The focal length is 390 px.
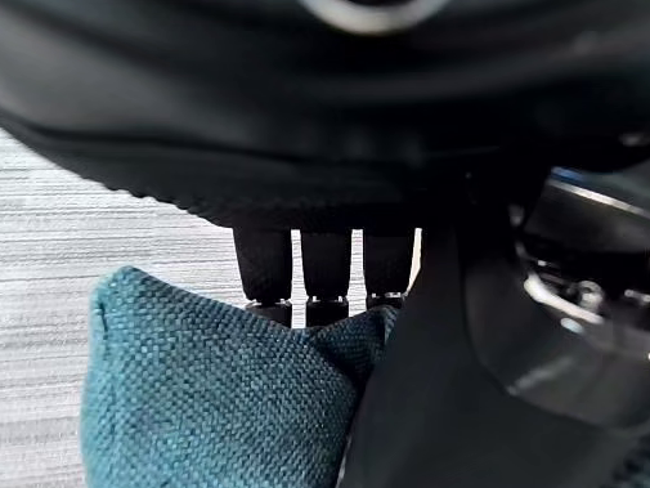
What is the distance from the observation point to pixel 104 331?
0.261 ft

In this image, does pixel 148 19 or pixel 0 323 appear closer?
pixel 148 19

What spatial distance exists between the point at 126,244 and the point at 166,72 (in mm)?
633

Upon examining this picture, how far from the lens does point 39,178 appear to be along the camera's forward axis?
64.4cm

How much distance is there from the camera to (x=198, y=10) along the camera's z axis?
47 millimetres

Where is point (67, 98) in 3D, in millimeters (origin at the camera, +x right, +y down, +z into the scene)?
(-34, -19, 56)

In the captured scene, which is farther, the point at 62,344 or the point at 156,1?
the point at 62,344

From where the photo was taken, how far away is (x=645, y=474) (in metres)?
0.053

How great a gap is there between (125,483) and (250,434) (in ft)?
0.085

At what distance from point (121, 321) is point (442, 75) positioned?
0.072 metres

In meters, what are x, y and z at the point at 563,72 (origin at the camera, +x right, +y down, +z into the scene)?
(0.030, -0.021, 0.049)

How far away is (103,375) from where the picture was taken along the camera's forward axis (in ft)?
0.255

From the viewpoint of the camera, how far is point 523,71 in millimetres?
49

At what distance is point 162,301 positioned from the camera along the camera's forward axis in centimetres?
8.1

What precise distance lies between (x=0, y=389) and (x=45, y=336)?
0.274 feet

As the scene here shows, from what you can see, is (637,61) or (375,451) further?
(375,451)

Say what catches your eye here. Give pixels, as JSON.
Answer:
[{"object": "blue fabric", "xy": [205, 425]}]

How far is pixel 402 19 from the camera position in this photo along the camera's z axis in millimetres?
46
